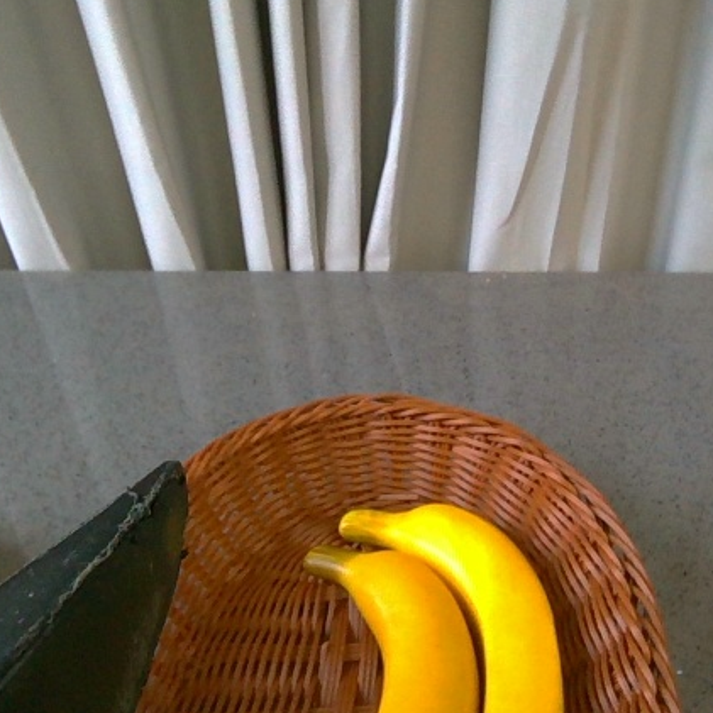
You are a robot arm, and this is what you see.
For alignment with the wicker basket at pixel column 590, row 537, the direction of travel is right.
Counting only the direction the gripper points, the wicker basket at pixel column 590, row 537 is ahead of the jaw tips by fifteen centimetres.
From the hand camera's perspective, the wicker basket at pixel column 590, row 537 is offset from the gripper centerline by seventeen centimetres down.
